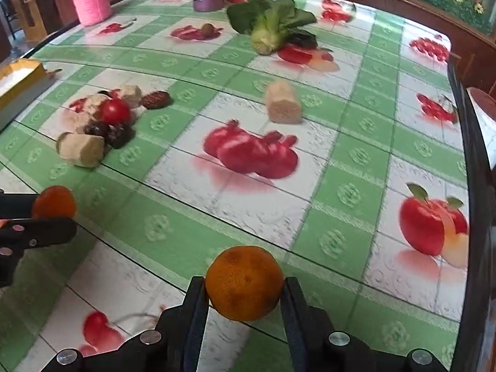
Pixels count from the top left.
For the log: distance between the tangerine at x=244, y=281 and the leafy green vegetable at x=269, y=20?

Estimated: 0.363 metres.

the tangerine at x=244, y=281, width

The tangerine at x=244, y=281: about 0.031 metres.

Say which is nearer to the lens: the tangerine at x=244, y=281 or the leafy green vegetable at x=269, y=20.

The tangerine, I think.

